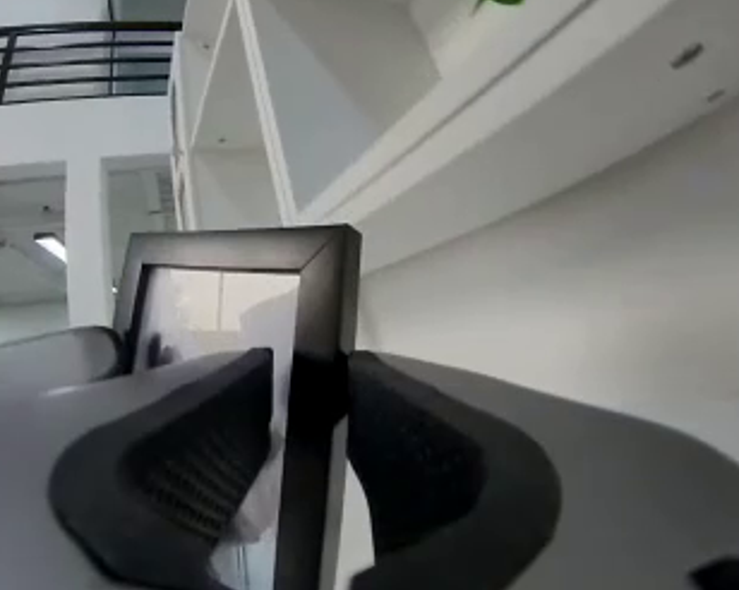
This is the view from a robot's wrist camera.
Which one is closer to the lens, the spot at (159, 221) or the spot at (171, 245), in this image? The spot at (171, 245) is closer to the camera.
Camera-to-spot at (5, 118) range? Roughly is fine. Estimated at 54 inches.
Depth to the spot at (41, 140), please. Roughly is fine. It's 59 inches away.
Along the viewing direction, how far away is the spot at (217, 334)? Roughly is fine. I'd estimate 5 inches.
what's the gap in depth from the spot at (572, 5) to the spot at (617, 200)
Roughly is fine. The spot at (617, 200) is 9 inches farther back.
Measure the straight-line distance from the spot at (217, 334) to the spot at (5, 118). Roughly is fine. I get 105 inches.
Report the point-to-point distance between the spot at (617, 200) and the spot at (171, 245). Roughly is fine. Estimated: 15 inches.
